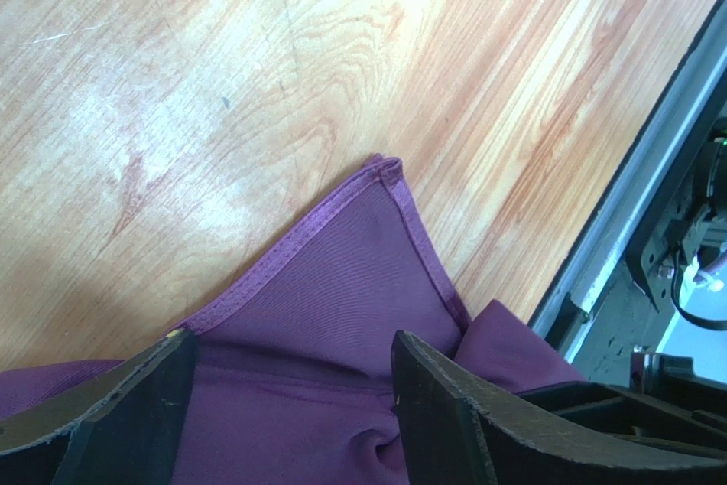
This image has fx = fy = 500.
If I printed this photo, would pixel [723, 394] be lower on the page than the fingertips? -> Yes.
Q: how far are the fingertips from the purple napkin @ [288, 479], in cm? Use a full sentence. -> The distance separating the purple napkin @ [288, 479] from the fingertips is 6.2 cm.
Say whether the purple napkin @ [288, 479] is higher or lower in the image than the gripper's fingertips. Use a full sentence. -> In the image, the purple napkin @ [288, 479] appears lower than the gripper's fingertips.
